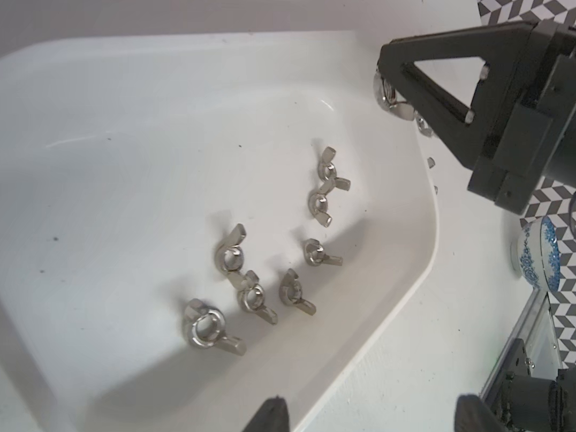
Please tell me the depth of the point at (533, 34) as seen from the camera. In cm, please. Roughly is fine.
around 14 centimeters
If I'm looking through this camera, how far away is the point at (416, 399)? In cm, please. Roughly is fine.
around 33 centimeters
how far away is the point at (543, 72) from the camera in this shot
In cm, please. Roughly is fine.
around 14 centimeters
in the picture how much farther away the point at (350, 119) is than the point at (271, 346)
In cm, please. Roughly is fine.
around 6 centimeters
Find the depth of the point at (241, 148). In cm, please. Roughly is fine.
around 23 centimeters
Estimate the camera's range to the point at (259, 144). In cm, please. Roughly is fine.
around 23 centimeters
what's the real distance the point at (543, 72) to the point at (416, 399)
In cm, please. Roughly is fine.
around 29 centimeters
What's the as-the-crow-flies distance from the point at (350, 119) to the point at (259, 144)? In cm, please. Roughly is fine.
around 9 centimeters
